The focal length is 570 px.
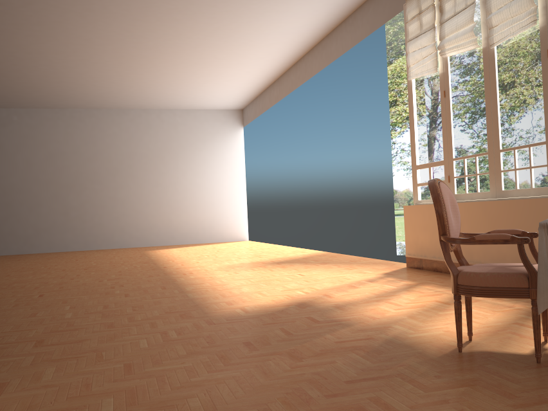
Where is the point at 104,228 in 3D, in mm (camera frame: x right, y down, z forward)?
(-4811, 657, 16243)

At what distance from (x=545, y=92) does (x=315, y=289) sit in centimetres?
281

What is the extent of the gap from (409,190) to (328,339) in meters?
10.5

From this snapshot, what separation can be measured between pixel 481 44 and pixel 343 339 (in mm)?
3987

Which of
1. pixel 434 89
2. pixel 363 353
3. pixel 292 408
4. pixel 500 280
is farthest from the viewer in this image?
pixel 434 89

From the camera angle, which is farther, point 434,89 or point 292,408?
point 434,89

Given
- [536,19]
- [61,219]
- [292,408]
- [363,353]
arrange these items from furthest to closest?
[61,219] → [536,19] → [363,353] → [292,408]

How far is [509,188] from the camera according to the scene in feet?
18.5

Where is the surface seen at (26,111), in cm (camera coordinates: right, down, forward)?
(-683, -259, 1577)

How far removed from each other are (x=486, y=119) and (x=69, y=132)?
12926mm

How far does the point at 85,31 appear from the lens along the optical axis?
963 centimetres

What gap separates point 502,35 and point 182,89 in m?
9.88

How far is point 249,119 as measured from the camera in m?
16.6

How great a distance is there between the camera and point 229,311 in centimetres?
463

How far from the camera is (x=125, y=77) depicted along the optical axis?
42.2 feet

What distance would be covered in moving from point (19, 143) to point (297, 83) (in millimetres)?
8301

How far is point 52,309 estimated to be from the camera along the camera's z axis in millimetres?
5212

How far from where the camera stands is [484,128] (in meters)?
5.98

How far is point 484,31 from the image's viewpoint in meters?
5.91

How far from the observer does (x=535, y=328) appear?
2714 millimetres

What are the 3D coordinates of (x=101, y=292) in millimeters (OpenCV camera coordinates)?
(-1900, 959, 6319)

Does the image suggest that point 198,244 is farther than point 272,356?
Yes

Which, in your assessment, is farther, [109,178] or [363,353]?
[109,178]
